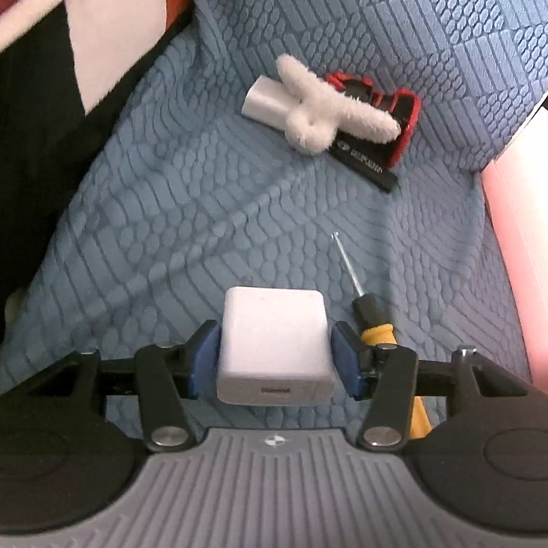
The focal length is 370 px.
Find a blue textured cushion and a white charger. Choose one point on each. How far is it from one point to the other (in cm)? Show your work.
Blue textured cushion: pixel (196, 202), depth ≈ 22.6 cm
White charger: pixel (276, 348), depth ≈ 13.4 cm
Gap across the image ≈ 8.4 cm
Depth gap = 22.6 − 13.4 = 9.2 cm
Straight-line distance = √(gap across the image² + depth gap²) = √(8.4² + 9.2²) = 12.5 cm
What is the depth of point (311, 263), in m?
0.23
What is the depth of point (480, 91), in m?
0.29
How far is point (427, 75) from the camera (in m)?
0.30
